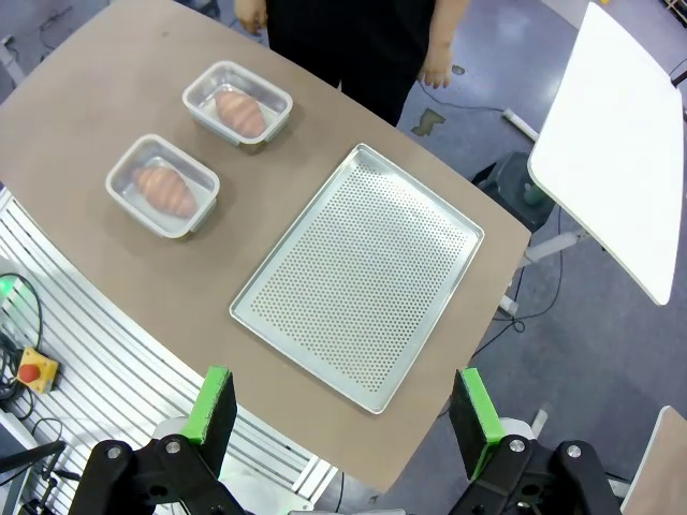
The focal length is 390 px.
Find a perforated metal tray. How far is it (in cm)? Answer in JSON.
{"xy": [360, 274], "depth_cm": 67.6}
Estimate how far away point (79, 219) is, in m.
0.60
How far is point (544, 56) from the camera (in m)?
2.25
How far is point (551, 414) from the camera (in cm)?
162.1
